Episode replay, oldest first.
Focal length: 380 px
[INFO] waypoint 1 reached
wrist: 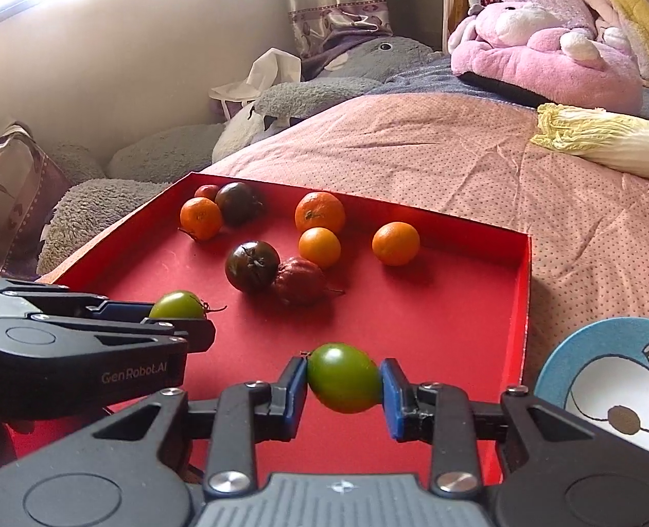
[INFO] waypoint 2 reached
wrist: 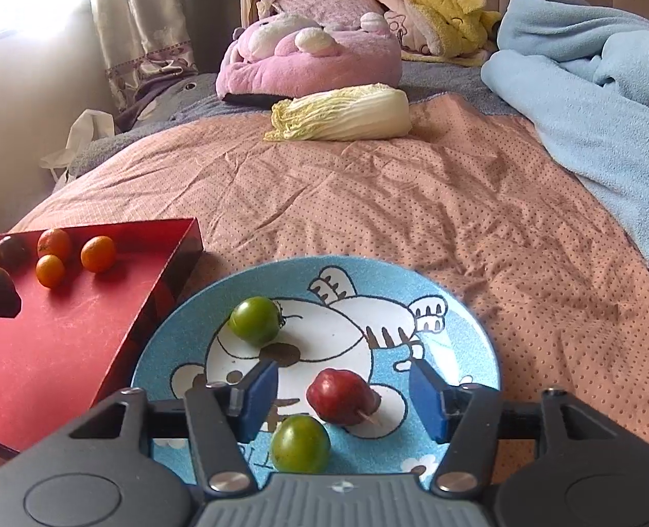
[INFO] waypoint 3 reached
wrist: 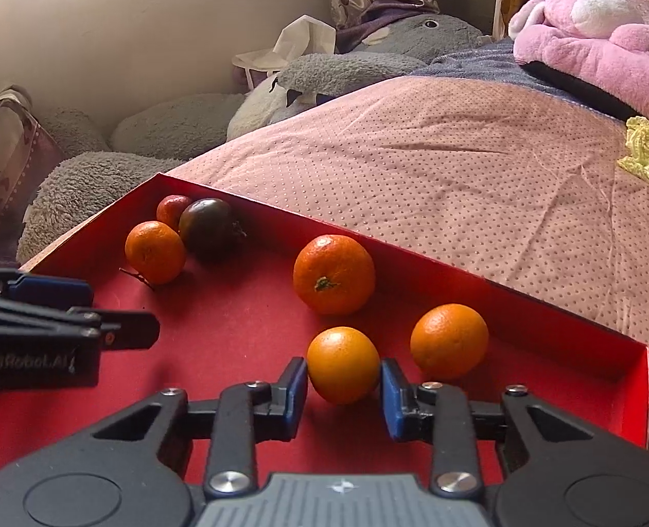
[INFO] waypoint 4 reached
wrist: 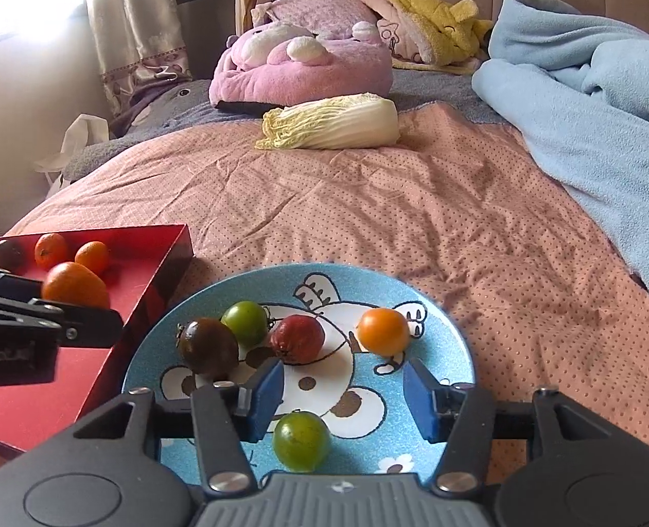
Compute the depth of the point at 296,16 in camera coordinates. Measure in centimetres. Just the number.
112.8

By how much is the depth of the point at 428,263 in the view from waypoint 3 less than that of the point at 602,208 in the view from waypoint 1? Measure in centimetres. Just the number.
13.7

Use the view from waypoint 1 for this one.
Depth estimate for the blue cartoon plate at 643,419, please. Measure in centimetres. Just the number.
16.7

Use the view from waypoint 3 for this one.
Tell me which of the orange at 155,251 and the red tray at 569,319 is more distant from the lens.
orange

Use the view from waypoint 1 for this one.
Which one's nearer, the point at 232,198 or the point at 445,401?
point at 445,401

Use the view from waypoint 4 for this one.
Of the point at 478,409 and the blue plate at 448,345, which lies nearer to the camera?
point at 478,409

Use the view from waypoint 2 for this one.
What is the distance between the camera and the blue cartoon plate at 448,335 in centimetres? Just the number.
22.2

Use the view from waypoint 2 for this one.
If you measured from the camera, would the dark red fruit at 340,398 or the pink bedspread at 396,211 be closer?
dark red fruit

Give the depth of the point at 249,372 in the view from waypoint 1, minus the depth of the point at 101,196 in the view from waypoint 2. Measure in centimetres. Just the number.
-22.3

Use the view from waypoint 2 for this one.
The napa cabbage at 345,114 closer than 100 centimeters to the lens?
yes

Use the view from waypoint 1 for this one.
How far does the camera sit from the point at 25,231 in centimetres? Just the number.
69.5

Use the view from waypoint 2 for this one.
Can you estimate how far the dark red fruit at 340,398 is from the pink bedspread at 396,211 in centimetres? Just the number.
21.8

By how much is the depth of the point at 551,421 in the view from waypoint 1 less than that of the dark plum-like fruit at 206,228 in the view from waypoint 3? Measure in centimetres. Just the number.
14.9

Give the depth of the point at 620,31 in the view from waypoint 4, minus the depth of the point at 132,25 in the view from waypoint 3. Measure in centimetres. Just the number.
-44.4

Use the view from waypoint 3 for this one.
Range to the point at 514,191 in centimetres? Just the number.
27.5

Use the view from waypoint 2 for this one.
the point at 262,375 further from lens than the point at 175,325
no

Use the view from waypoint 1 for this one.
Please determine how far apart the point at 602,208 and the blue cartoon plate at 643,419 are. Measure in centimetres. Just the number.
23.9

